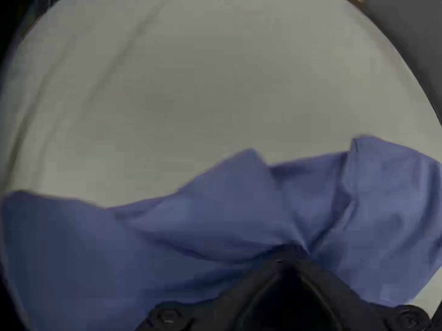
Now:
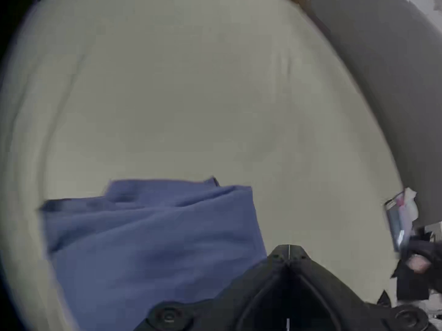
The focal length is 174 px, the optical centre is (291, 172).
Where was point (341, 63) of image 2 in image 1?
[404, 57]
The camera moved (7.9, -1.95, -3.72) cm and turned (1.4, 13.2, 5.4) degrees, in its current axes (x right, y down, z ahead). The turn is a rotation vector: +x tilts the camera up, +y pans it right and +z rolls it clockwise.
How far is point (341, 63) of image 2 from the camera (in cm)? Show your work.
In image 1: (404, 57)
Lens distortion: too large to triangulate
Depth by eye ≈ 73.4 cm
